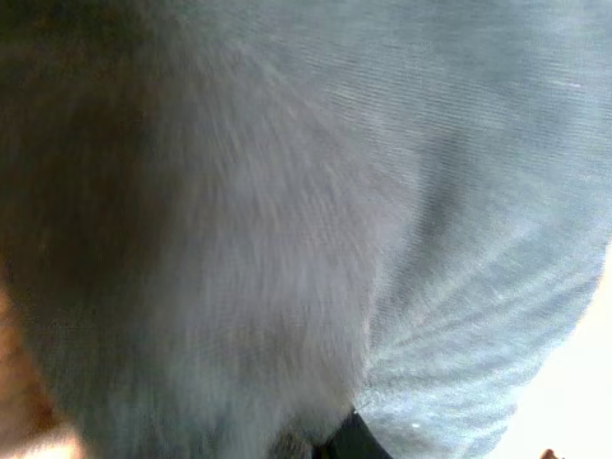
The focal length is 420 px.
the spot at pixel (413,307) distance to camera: 15 centimeters.
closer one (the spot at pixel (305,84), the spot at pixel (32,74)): The spot at pixel (32,74).
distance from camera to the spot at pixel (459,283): 17 centimeters.
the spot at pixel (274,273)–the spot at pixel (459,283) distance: 10 centimeters.
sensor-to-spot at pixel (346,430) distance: 6 centimeters.
